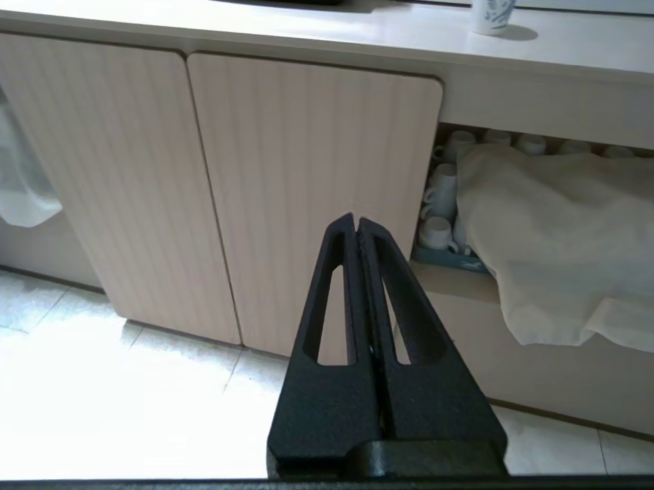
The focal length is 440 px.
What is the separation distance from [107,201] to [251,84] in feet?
1.598

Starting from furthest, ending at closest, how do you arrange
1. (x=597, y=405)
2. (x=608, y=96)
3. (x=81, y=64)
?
(x=597, y=405) > (x=81, y=64) > (x=608, y=96)

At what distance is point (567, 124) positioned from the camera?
64.3 cm

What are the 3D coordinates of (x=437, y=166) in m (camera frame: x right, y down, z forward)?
(0.236, -0.171, 0.966)

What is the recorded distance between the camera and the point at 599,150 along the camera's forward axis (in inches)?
37.30

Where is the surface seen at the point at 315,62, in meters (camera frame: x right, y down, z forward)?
(-0.018, -0.272, 0.665)

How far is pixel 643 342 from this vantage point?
87.0cm

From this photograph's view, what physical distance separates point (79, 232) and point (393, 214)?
787mm

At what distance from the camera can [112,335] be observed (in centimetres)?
130.9

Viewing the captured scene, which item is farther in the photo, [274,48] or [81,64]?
[81,64]

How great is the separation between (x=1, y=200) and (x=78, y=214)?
1.149 feet

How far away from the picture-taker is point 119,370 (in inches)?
48.65

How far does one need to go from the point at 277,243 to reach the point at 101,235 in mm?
465

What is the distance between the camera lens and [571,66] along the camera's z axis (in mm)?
587

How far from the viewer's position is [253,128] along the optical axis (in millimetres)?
759

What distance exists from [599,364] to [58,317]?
1.471m

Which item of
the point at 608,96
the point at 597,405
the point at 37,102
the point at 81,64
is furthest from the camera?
the point at 597,405

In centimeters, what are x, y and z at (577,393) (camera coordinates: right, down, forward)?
(58.6, 34.9, 104.7)

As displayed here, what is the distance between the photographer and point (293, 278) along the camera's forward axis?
0.998 meters

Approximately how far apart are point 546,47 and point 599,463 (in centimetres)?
98.2

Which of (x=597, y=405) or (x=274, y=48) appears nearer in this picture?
(x=274, y=48)

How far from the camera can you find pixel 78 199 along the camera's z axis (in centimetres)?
100.6
